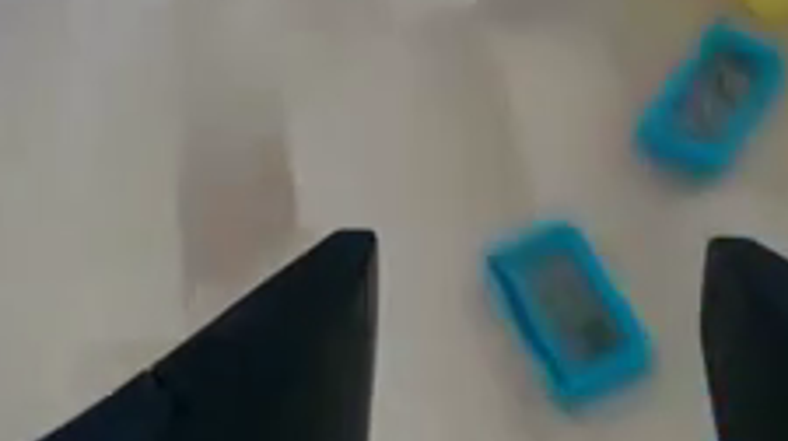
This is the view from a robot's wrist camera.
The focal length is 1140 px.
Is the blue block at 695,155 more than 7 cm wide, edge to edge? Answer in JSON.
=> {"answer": false}
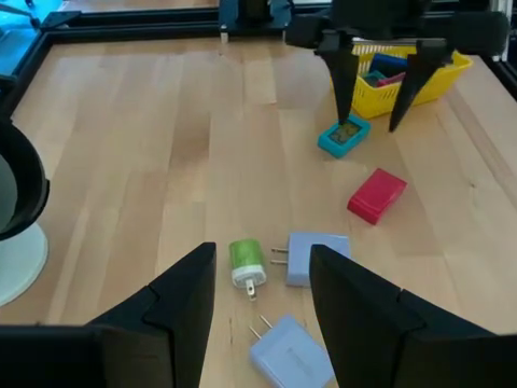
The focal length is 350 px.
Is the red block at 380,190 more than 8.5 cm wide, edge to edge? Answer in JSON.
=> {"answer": false}
